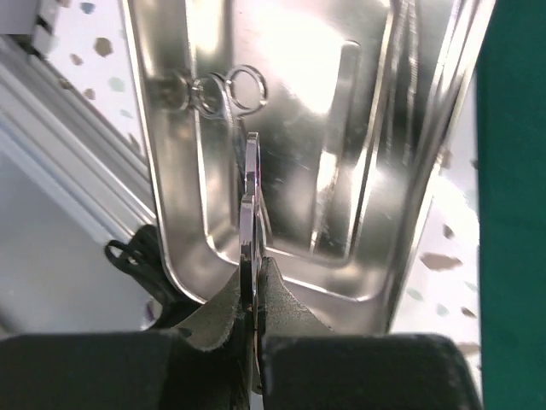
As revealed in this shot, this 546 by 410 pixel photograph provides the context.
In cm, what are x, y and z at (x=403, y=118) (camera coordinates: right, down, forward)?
(6.6, -4.7, 17.5)

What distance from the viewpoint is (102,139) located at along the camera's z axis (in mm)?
275

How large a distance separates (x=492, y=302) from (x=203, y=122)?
21.7 centimetres

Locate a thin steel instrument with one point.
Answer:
(248, 171)

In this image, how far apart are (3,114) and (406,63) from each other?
0.35m

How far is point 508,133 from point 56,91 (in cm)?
32.4

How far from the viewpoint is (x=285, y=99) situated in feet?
0.64

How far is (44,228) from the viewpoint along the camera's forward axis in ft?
1.23

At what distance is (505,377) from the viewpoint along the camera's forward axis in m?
0.22

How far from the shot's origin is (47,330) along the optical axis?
506 millimetres

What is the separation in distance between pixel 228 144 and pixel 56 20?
15.5 cm

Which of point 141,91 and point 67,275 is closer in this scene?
point 141,91

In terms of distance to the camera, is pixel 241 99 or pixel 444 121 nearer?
pixel 444 121

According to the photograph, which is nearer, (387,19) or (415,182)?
(387,19)

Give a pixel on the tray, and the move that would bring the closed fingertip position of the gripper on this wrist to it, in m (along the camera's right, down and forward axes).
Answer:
[171,214], offset (-0.065, -0.020, 0.078)

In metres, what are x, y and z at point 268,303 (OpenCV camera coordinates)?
(-0.003, 0.027, 0.093)

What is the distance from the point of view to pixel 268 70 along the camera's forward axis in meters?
0.19

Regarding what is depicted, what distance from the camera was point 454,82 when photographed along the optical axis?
158mm

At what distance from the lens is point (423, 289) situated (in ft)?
0.72
